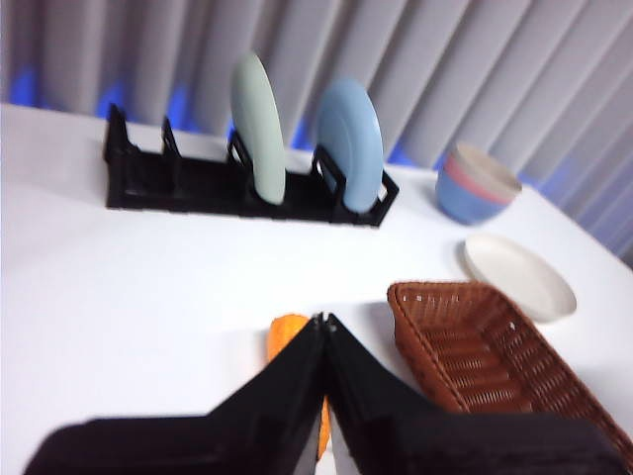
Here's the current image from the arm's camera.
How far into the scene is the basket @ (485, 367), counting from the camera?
approximately 52.5 centimeters
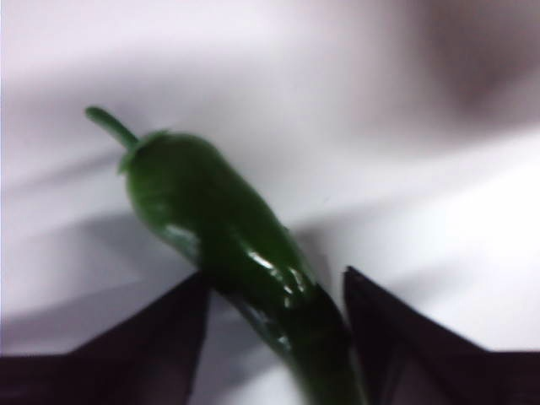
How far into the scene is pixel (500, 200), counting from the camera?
approximately 15.4 centimeters
